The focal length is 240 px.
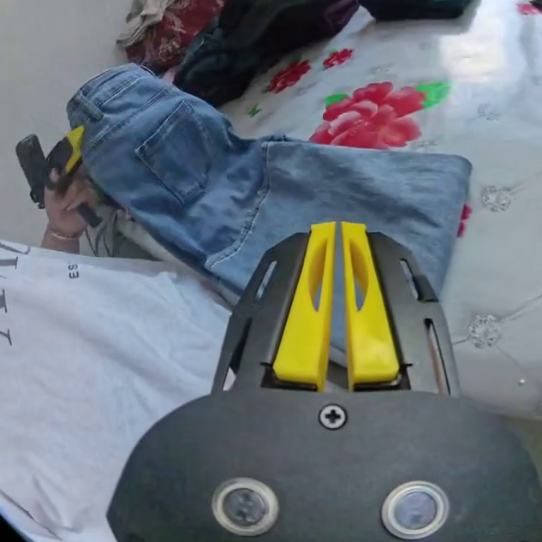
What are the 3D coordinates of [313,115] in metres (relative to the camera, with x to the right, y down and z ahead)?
(0.078, -0.325, 0.431)

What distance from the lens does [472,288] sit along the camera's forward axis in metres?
0.196

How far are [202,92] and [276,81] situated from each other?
39.0cm

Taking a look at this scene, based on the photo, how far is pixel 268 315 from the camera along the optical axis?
0.263ft

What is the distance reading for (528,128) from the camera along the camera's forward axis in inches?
5.95

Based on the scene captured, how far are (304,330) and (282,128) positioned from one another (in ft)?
1.767

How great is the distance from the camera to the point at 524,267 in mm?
157

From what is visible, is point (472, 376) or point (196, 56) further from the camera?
point (196, 56)

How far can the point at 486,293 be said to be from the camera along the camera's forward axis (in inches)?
7.24

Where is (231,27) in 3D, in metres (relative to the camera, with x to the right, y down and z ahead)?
(-0.181, -0.753, 0.524)

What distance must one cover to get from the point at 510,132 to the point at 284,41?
731 millimetres

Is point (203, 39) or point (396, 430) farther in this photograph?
point (203, 39)

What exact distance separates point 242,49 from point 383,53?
0.506 meters

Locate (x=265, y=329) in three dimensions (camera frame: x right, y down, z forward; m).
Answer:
(-0.002, 0.018, 0.077)

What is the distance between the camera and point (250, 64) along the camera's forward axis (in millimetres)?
674

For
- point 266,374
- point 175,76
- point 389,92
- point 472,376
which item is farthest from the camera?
point 175,76

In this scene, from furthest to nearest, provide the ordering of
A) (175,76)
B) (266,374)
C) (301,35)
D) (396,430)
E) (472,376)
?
(175,76) > (301,35) > (472,376) > (266,374) > (396,430)

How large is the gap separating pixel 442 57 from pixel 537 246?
0.389m

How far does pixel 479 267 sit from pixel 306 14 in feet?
2.488

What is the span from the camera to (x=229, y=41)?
0.572 m

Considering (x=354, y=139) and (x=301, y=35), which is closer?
(x=354, y=139)

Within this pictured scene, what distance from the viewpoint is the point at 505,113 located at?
0.570 ft

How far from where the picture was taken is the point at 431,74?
262 mm
